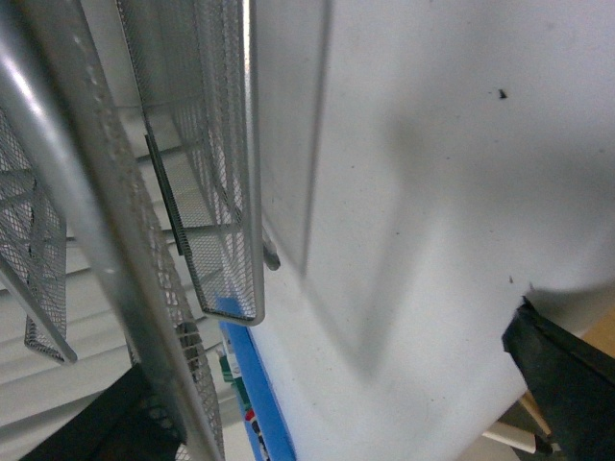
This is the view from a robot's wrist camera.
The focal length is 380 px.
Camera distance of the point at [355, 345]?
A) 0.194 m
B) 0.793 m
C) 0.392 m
A
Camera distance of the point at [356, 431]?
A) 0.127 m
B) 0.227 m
B
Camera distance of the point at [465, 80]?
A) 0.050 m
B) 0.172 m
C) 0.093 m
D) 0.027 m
C
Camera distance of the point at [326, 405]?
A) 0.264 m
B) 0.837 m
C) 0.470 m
A
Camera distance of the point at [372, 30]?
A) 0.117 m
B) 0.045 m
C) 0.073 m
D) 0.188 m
A
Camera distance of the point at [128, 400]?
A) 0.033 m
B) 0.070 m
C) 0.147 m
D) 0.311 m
B
